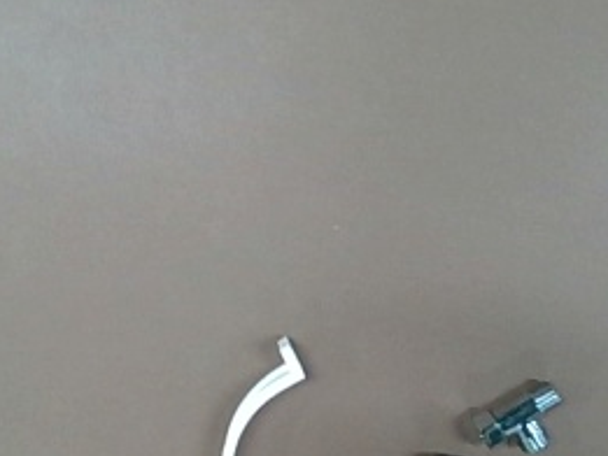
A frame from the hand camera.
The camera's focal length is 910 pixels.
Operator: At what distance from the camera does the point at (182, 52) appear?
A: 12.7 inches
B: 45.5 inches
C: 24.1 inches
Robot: C
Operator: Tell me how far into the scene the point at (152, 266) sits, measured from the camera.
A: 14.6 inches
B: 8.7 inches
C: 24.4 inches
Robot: C
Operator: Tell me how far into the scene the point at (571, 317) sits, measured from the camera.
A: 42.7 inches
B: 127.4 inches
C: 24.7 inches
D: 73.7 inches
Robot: C
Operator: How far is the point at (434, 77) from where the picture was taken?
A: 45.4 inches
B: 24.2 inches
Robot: B
